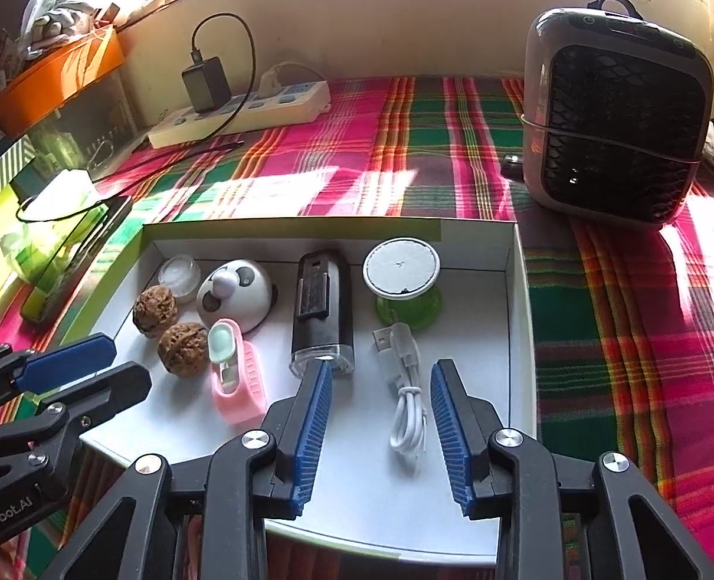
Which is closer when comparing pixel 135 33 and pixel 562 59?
pixel 562 59

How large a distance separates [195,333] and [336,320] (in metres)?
0.074

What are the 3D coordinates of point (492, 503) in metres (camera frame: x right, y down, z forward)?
(0.028, 0.046, 0.065)

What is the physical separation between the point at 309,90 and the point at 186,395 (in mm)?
348

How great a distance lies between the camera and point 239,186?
29.4cm

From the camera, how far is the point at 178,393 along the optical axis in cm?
17.2

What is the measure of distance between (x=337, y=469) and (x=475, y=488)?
8.3 centimetres

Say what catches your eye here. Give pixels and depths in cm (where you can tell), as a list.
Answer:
- pink clip (236,378): 14.9 cm
- coiled white cable (407,402)
- plaid cloth (675,355): 13.2 cm

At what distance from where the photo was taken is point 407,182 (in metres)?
0.258

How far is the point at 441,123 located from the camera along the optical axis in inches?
12.55

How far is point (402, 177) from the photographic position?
0.263 metres

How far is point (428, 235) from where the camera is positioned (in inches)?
7.01

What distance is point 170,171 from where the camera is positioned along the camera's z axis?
14.15 inches

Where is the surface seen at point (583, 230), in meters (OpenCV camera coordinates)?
(0.143, -0.037, 0.197)

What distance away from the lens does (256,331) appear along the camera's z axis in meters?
0.190

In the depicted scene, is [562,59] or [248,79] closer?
[562,59]

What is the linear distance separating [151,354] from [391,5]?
0.457 m
